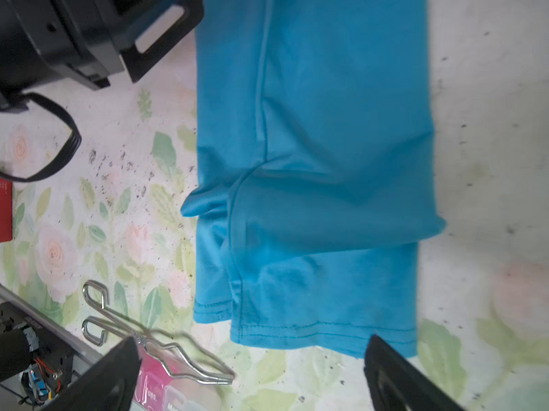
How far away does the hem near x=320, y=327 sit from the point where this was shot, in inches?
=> Approximately 7.2 inches.
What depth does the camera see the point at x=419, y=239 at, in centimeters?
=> Depth: 15.8 centimeters.
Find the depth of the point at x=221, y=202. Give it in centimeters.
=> The depth is 19.6 centimeters.
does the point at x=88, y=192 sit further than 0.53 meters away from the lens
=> No
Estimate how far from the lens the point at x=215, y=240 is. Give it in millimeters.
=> About 204 millimeters from the camera.
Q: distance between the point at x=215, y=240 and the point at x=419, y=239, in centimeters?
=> roughly 15.4 centimeters
